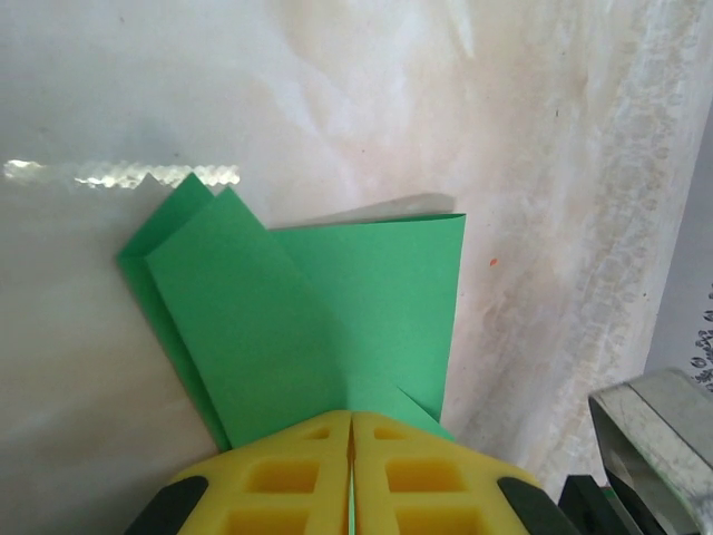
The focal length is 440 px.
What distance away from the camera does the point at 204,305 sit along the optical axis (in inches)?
2.52

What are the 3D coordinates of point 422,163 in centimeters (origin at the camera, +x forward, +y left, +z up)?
(9.7, -1.6, 2.4)

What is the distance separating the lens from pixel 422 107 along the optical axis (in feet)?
0.304

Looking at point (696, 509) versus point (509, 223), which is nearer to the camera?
point (696, 509)

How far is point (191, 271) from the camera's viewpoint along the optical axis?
61 mm

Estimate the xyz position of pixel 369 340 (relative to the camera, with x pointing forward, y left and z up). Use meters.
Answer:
(0.095, -0.004, -0.015)

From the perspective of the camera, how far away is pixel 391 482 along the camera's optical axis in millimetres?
71

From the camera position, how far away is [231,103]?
0.200 ft

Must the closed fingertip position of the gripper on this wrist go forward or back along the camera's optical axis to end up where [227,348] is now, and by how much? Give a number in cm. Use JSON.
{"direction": "back", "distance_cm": 2.5}

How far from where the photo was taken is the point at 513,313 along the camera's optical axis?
15.7cm

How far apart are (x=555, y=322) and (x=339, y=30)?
0.170 meters

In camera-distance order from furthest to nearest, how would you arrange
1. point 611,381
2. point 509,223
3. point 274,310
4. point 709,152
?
1. point 709,152
2. point 611,381
3. point 509,223
4. point 274,310

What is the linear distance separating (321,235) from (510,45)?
80mm

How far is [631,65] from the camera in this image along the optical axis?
197mm

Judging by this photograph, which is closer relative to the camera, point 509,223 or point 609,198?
point 509,223

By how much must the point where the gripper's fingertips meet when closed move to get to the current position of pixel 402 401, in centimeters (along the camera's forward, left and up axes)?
(1.6, -1.3, 0.2)

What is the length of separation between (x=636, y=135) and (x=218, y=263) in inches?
9.95

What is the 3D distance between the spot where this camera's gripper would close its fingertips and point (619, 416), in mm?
63

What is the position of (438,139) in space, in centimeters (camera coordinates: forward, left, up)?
(9.9, -2.0, 3.0)

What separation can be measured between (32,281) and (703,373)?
25.94 inches

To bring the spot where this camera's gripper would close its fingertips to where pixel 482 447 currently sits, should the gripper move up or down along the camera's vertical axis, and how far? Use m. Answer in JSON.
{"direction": "down", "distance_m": 0.033}

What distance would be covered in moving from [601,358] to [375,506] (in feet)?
0.962

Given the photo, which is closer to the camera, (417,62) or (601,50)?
(417,62)

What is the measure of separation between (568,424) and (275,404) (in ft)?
0.821

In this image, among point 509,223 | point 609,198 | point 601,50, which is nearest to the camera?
point 509,223

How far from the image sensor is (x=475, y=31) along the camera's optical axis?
0.101m

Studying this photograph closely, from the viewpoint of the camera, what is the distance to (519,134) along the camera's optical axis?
0.424ft
